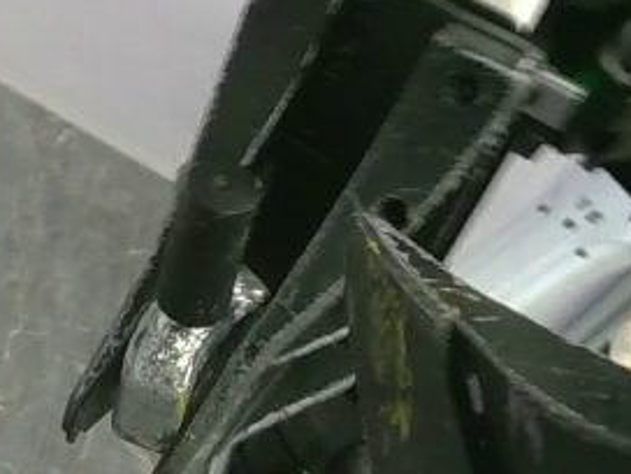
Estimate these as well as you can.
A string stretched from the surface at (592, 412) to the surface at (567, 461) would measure 0.4 in.
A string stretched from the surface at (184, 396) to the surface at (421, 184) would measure 2.7 in.
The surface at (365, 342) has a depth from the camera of 5.4 in.
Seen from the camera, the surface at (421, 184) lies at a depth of 8.1 in.
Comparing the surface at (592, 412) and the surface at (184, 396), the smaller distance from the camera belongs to the surface at (592, 412).
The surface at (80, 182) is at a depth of 31.4 in.
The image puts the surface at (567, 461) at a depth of 2.9 in.
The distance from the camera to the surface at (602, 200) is 22.5 in.
